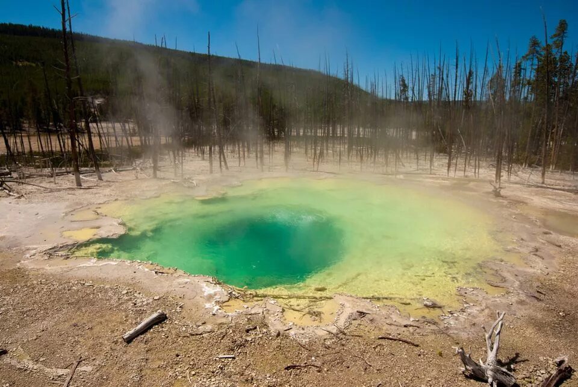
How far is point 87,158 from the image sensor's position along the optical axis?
1323 centimetres

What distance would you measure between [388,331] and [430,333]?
1.22 feet

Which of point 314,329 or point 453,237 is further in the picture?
point 453,237

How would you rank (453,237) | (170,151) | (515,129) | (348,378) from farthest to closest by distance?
(170,151)
(515,129)
(453,237)
(348,378)

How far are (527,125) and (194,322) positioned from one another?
1682 cm

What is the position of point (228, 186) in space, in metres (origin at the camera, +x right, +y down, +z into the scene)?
(-1.67, -0.19, 8.63)

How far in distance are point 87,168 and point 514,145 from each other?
678 inches

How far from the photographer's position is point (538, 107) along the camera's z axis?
45.2 ft

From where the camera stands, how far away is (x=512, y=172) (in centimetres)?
1055

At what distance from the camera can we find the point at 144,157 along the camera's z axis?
39.8ft

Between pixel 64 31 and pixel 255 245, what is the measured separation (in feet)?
23.5

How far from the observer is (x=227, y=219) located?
6.45 m

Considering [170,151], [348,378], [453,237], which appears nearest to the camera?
[348,378]

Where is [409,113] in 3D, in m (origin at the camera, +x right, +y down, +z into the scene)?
(5.59, -3.72, 14.51)

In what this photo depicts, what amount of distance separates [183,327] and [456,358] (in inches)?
91.6

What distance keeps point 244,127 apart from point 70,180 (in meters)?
7.70

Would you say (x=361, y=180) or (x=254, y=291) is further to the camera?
(x=361, y=180)

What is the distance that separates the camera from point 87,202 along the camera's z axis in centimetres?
650

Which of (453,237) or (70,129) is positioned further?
(70,129)

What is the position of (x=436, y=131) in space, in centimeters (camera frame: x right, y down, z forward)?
(740, -313, 1575)

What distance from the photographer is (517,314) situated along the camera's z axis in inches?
123

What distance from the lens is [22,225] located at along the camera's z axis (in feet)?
16.9

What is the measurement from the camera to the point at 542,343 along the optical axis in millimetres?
2732
